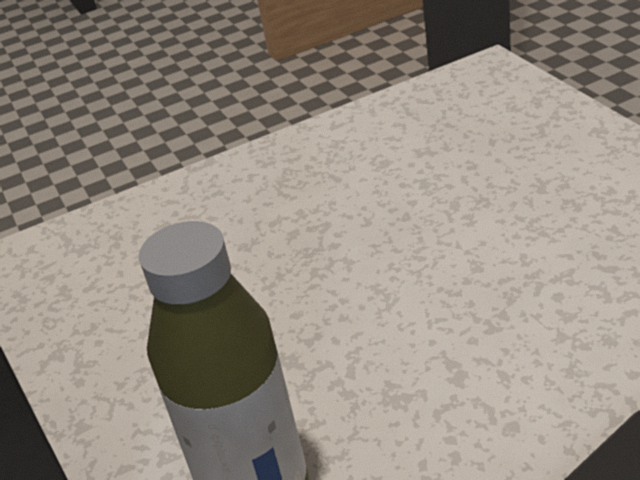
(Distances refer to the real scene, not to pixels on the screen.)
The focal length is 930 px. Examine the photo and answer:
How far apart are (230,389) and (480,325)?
0.581 ft

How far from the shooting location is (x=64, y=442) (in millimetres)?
449

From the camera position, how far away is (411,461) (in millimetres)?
409

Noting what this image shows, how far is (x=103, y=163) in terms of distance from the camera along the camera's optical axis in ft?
6.918

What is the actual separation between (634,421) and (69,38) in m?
2.548

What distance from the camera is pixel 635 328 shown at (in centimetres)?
45.1

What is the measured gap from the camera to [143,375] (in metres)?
0.477

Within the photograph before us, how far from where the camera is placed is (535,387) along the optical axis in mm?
432

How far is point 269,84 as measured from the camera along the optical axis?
7.506 feet

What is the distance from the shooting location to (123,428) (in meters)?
0.451

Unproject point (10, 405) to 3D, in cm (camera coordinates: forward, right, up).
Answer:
(30.8, -10.3, -5.5)

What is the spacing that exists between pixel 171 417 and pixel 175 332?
4.7 centimetres

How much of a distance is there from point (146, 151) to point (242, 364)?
6.052 ft

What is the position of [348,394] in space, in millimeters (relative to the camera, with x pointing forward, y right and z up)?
(446, 14, -74)

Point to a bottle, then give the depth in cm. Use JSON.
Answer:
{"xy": [217, 361], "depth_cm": 32.7}

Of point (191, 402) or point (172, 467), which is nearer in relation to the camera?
point (191, 402)

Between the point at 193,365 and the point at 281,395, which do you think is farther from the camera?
the point at 281,395

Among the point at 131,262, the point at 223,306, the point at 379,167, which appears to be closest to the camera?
the point at 223,306
